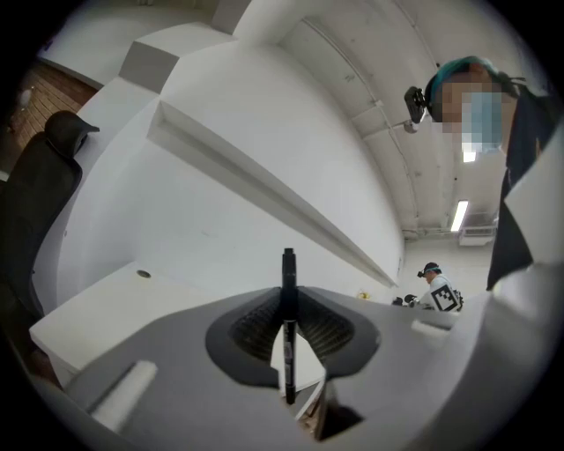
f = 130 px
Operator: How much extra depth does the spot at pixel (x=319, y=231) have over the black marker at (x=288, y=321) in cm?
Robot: 104cm farther.
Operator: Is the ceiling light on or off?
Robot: The ceiling light is on.
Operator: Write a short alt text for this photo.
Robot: Fisheye gripper view of a white room with people
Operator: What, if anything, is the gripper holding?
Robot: It is holding a thin black object that looks like a pen or marker.
